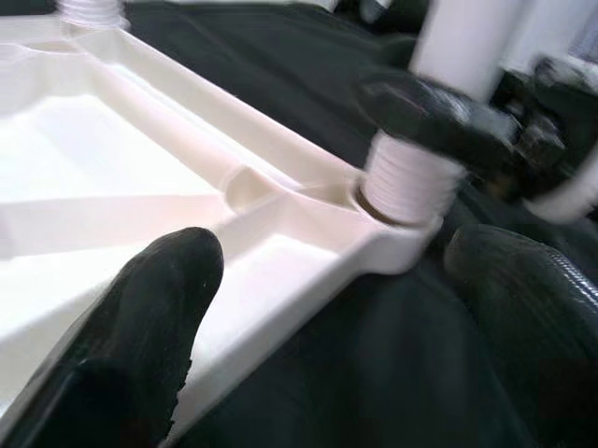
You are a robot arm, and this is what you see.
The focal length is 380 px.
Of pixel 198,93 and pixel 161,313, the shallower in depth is pixel 161,313.
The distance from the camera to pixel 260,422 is 139mm.
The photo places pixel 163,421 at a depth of 67mm.
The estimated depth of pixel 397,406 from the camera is 156mm.
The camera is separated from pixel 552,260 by 72mm.
